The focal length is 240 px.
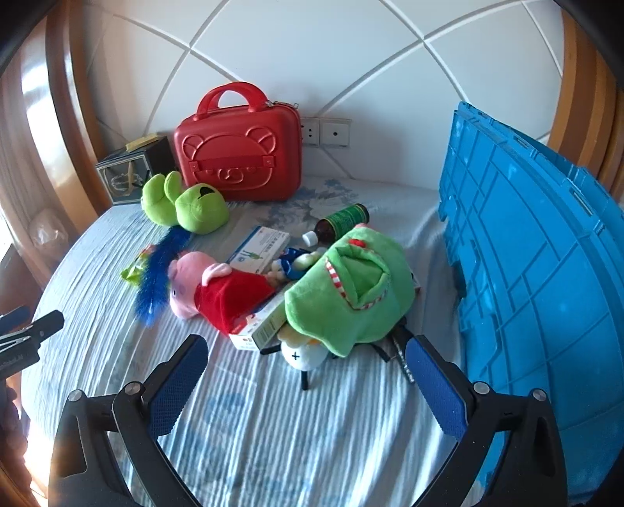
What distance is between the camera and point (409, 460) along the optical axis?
20.6cm

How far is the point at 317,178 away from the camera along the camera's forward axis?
626mm

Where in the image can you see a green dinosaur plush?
[351, 293]

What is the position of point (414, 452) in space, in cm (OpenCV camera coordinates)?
(13.5, 23.7, 21.2)

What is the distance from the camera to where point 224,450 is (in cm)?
22.4

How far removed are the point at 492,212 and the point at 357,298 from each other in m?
0.189

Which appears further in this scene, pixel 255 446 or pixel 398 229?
pixel 398 229

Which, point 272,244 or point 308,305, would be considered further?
point 272,244

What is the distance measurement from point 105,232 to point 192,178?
0.357 m

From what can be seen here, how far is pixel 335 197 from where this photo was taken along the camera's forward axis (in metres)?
0.561

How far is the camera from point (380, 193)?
57.5cm

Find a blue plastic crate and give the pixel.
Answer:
(546,273)

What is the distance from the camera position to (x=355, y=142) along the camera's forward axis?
21.58 inches

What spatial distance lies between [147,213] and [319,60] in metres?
0.517

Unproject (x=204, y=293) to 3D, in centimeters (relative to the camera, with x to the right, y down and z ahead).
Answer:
(-13.6, 3.6, 29.3)

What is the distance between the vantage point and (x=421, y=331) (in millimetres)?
328

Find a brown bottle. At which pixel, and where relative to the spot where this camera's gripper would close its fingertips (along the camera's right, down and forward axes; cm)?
(339,224), offset (5.8, -11.1, 30.3)

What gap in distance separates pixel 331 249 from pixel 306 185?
0.355m

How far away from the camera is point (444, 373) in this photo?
0.241 feet

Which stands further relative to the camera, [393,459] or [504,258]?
[393,459]
